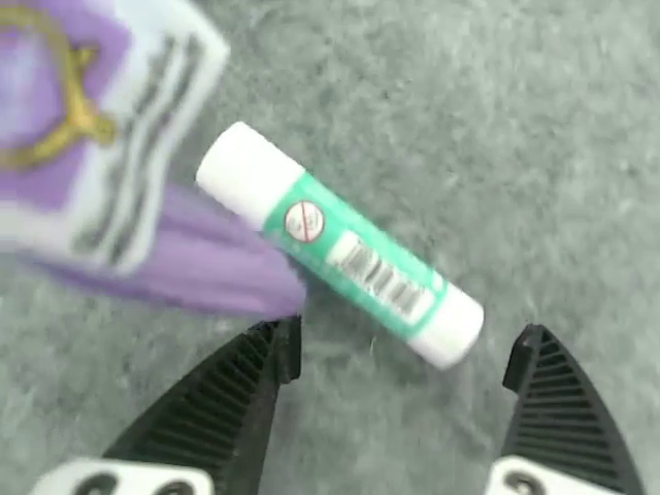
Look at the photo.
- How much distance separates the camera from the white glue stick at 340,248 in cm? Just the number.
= 11.5
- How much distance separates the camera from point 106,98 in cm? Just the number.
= 12.9
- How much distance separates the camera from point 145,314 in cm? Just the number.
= 12.8
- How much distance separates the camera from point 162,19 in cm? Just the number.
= 13.2
